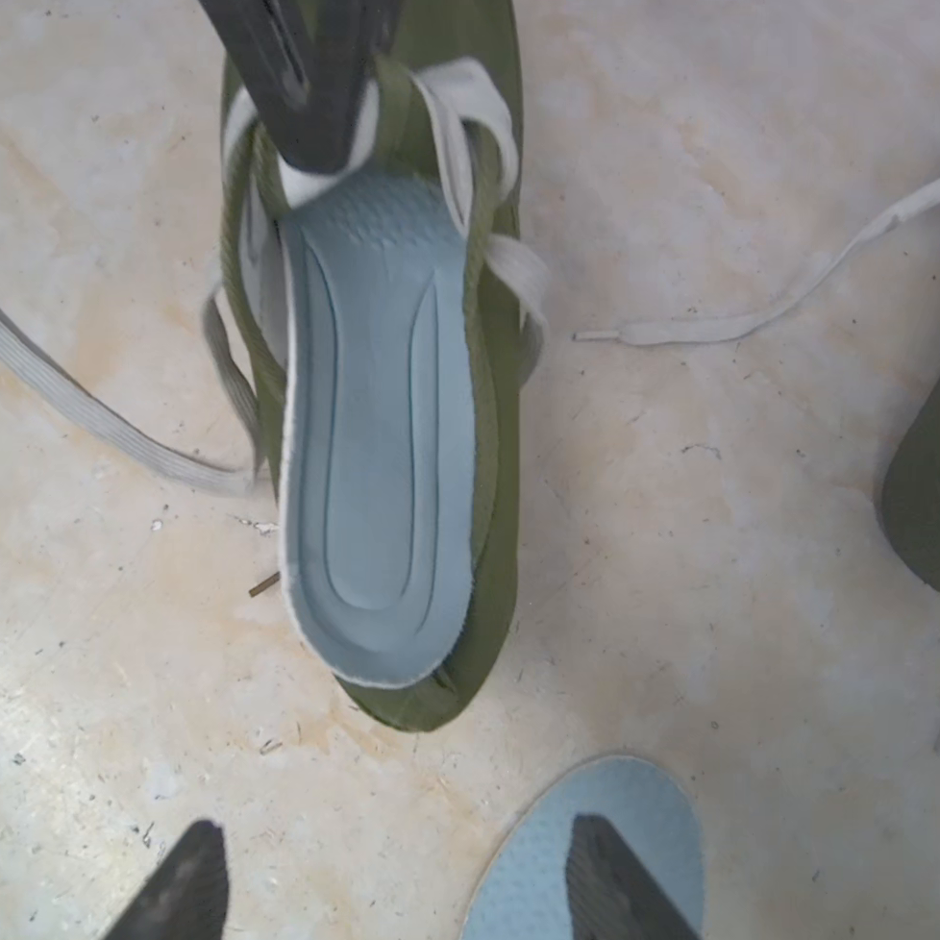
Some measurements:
- For the fingers to point straight at the shoe at (383, 277), how much horizontal and vertical travel is needed in metres?
- left: 0.007 m, up: 0.050 m
- up or down in the cam view to aim at the grey-blue insole at (383, 401)
- up
- Along the tool's pointing axis, how far past the tip is the shoe at (383, 277) in metres?
- 0.117 m
- what's the forward distance to the grey-blue insole at (383, 401) from the fingertips along the approach axis
Use metres.
- 0.106 m
